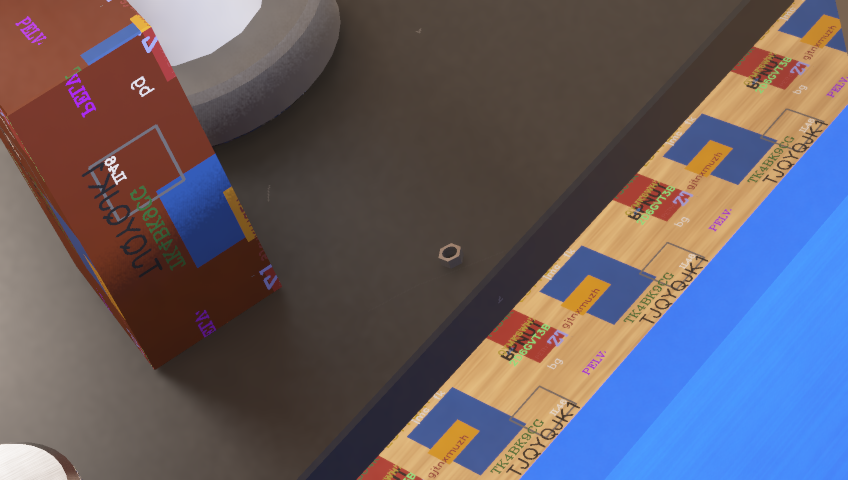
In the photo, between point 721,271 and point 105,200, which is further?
point 105,200

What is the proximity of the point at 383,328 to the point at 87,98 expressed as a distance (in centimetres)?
16.8

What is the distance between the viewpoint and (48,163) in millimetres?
922

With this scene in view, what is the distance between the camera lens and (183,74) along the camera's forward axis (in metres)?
1.09

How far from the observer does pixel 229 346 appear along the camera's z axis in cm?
100.5

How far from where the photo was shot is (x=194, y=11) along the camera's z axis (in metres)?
1.08

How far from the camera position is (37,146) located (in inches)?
36.01

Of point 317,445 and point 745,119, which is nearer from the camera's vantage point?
point 317,445

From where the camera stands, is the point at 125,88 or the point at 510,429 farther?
the point at 510,429

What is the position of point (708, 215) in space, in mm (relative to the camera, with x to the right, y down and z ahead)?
(251, -22, 1985)

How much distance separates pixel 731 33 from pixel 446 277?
19.0 cm

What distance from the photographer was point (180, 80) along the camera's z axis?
42.99 inches

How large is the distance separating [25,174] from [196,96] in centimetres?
10.9

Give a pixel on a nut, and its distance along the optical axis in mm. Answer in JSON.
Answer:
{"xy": [448, 252], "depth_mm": 1002}

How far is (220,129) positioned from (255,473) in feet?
0.70

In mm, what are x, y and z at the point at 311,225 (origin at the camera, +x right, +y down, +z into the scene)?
(-52, -7, 1045)

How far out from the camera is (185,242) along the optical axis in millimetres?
979

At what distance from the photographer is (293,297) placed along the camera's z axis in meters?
1.01
